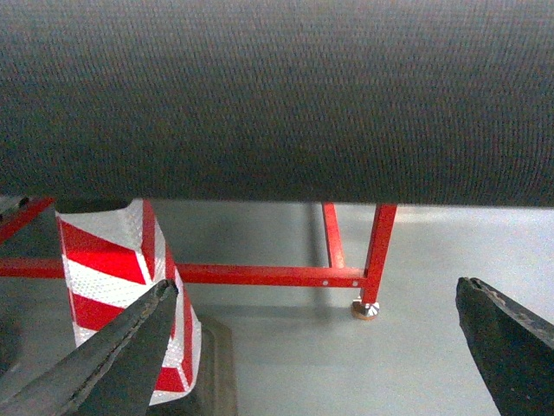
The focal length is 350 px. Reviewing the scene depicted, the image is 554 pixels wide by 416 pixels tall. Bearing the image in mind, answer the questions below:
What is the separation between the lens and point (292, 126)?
0.110 metres

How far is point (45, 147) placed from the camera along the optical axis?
0.120m

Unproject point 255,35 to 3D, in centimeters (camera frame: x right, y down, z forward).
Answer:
(-0.8, -5.3, 10.2)

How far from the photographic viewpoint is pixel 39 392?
6.2cm

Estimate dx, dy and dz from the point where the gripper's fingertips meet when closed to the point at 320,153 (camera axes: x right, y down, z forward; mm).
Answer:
(3, -43, 13)

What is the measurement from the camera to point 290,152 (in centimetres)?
11.4

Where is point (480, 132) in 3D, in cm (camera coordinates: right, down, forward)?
(6.3, -2.6, 11.0)

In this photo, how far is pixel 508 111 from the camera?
0.351 ft

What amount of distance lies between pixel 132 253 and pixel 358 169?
1.675 ft

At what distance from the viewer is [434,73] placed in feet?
0.342

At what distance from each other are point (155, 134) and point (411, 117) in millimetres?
83

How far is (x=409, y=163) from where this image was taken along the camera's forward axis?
4.56 inches

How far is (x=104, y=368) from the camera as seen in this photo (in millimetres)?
68

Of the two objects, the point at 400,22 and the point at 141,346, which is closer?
the point at 141,346

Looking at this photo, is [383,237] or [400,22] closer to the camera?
[400,22]

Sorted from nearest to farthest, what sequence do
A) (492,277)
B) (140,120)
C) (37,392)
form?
(37,392) → (140,120) → (492,277)

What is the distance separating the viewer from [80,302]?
566 millimetres

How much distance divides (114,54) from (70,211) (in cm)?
47.7

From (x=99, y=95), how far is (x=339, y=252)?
99.9 cm

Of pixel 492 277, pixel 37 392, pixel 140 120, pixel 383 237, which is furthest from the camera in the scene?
pixel 492 277

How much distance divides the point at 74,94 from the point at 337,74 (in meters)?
0.084

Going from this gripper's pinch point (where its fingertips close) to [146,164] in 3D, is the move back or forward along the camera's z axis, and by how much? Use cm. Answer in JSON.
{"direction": "forward", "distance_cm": 2.1}

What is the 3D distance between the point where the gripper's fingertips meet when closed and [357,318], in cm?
100.0

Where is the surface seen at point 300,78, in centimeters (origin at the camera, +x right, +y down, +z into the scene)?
(0.5, -4.1, 10.5)

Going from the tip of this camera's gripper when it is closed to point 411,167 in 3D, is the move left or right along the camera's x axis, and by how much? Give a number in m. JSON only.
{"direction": "right", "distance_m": 0.034}

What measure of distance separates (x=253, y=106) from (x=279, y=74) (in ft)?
0.041

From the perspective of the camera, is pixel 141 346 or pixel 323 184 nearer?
pixel 141 346
